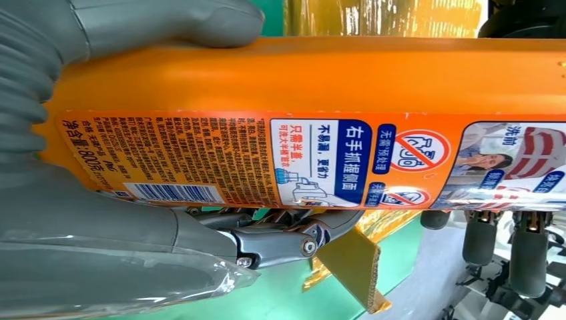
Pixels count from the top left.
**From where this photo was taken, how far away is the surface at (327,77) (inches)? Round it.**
3 inches.

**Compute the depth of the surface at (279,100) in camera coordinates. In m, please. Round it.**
0.09 metres.

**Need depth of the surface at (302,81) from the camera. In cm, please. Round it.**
8 centimetres.

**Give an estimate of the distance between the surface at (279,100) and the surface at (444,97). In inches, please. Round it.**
2 inches.

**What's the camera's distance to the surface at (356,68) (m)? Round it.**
0.08 metres.

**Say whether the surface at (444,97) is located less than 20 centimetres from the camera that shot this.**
Yes.

